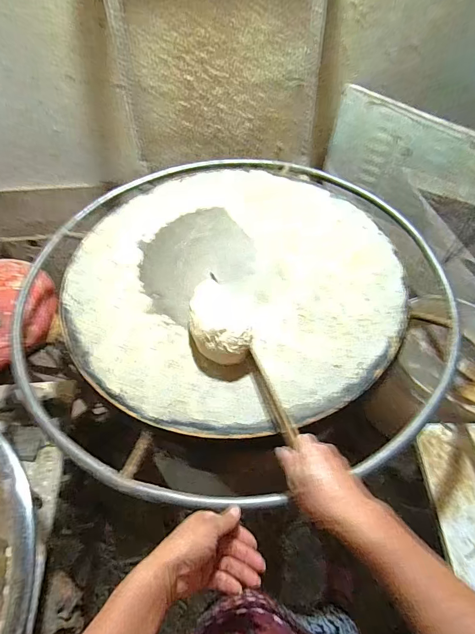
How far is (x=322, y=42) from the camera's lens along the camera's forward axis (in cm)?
81.2

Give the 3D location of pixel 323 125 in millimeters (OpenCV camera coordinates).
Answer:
(239, -534, 1004)

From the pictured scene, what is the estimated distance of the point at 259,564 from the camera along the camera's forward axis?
43.5 centimetres

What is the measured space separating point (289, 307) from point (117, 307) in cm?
30.9

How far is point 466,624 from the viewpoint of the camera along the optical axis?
290mm

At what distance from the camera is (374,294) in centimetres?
64.8

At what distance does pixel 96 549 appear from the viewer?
3.710ft

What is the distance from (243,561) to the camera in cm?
44.0

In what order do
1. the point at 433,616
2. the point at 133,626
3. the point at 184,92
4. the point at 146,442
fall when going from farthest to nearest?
the point at 184,92, the point at 146,442, the point at 133,626, the point at 433,616

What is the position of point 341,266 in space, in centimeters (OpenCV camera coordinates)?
(19.9, -9.7, 69.2)

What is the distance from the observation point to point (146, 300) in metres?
0.658

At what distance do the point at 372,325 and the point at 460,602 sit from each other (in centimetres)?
39.0

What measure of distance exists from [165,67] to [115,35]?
5.11 inches

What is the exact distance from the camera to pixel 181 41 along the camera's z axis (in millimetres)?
826

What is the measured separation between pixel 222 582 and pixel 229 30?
1.040m

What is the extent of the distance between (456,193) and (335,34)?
0.472 metres

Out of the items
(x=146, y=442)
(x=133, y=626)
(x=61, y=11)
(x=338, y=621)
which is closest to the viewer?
(x=133, y=626)

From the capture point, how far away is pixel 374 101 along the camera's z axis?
902 mm

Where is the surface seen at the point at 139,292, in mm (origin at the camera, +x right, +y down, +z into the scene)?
(-183, -45, 670)

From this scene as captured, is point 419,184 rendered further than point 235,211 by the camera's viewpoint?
Yes

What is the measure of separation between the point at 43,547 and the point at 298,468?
504 millimetres

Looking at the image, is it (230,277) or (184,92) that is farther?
(184,92)
